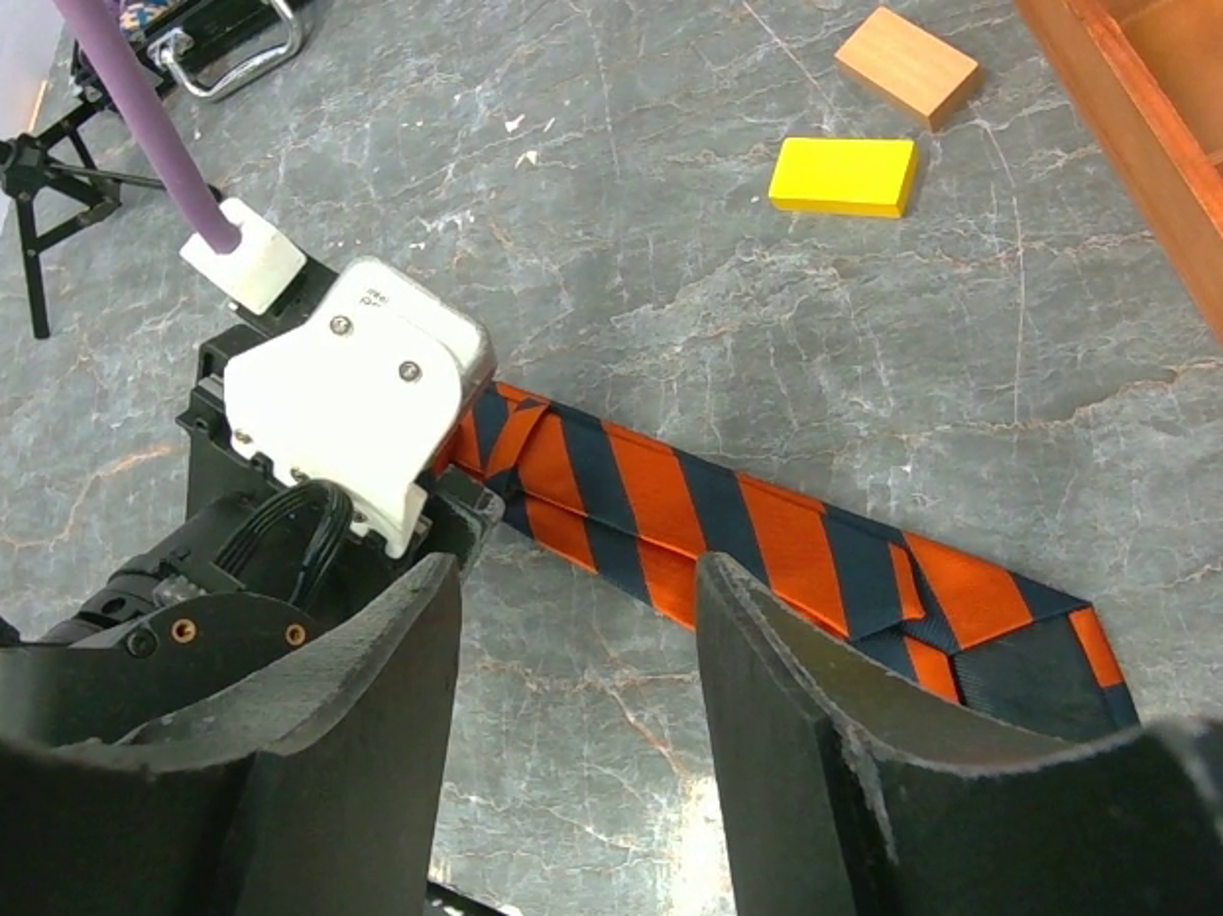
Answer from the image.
<question>If this photo were flipped vertically, which side would the yellow block at (848, 177) be on, left or right?</question>
<answer>right</answer>
<question>Would the yellow block at (848, 177) survive a crop that discards the left half of the image?</question>
<answer>yes</answer>
